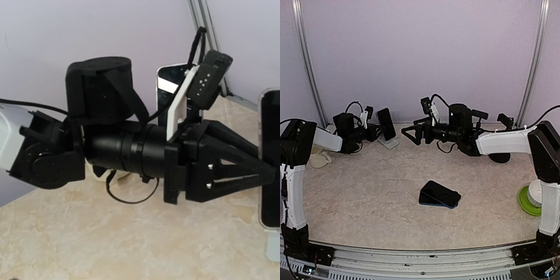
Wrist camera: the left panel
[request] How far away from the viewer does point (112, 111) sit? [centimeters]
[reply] Around 29.9 centimeters.
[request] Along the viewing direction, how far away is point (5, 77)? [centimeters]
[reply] Approximately 56.0 centimeters.
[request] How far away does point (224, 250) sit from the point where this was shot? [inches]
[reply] It's 13.6 inches away.
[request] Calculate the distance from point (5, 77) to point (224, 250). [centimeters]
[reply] They're about 50.2 centimeters apart.
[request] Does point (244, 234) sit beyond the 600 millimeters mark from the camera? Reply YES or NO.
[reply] NO
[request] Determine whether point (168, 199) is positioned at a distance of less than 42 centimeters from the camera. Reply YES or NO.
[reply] YES
